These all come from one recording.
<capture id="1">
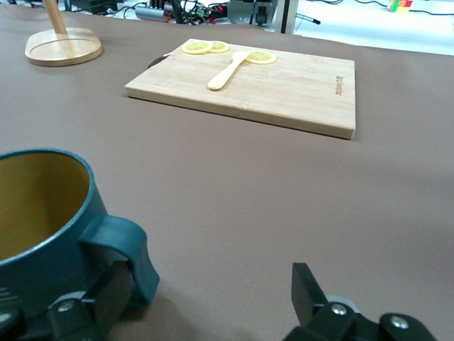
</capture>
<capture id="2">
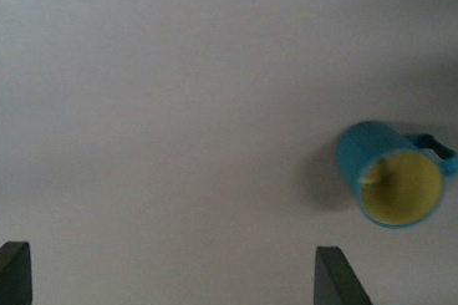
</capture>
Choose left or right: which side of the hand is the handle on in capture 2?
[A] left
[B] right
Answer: B
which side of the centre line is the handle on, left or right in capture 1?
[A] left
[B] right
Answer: A
